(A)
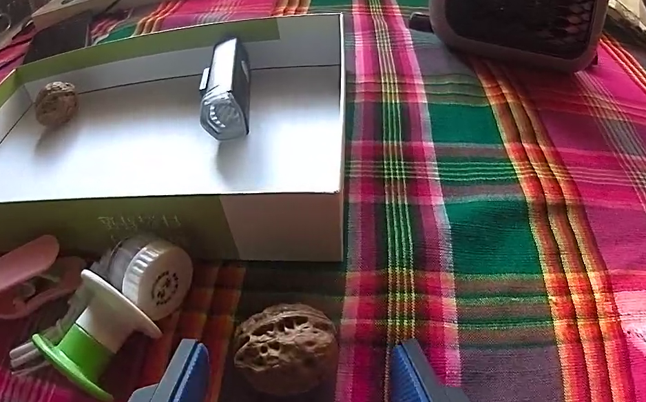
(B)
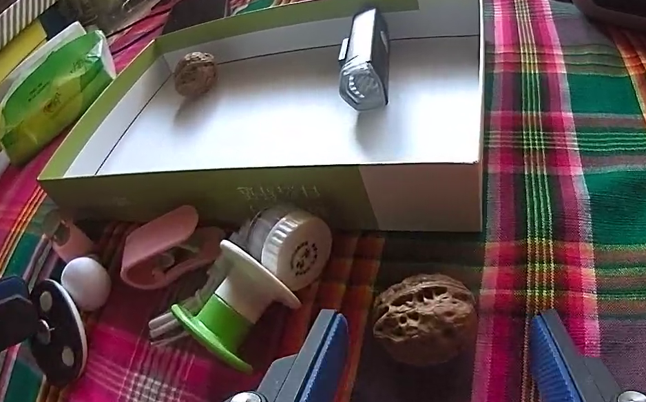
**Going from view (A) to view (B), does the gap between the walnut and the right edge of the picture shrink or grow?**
shrink

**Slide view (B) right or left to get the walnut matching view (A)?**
left

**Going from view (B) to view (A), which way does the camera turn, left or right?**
right

